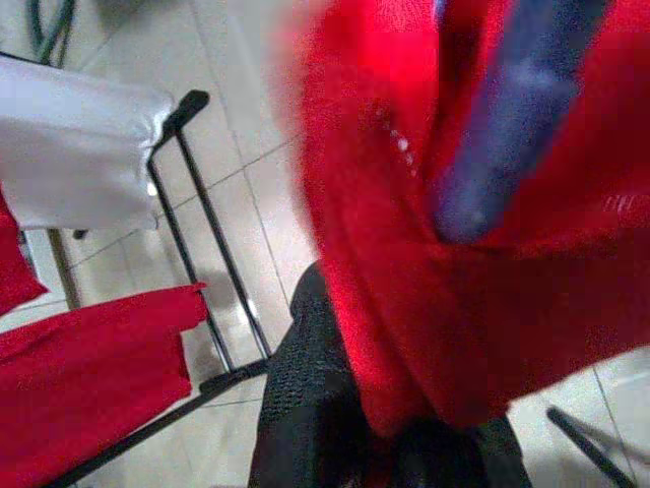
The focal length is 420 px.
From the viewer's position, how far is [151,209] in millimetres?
981

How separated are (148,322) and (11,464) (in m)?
0.269

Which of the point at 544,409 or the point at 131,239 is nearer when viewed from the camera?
the point at 544,409

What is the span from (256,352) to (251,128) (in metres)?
0.502

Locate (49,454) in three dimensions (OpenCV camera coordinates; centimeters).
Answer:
(-44.9, 33.2, 65.3)

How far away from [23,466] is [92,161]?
0.568m

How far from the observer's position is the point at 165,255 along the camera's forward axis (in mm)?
1039

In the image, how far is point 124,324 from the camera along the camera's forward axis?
0.675 meters

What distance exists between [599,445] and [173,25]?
1.172 m

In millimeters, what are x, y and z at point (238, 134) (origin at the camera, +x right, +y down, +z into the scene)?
(-201, -243, 892)

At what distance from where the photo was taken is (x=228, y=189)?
3.035ft

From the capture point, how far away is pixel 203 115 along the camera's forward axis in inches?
36.43

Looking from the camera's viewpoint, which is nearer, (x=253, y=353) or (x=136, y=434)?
(x=136, y=434)

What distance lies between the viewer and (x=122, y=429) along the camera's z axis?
0.741 metres

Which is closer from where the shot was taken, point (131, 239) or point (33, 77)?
point (33, 77)

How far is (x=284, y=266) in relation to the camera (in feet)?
2.902

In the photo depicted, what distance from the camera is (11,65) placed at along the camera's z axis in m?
0.696
